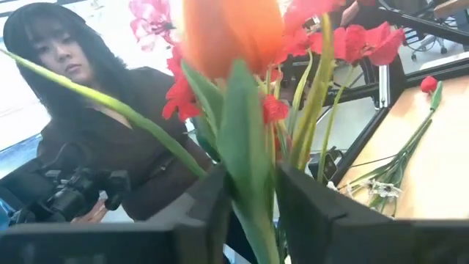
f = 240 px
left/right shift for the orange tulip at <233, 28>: 1.1 centimetres to the left
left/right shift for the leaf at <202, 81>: 2.3 centimetres to the left
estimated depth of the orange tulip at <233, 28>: 8.3 centimetres
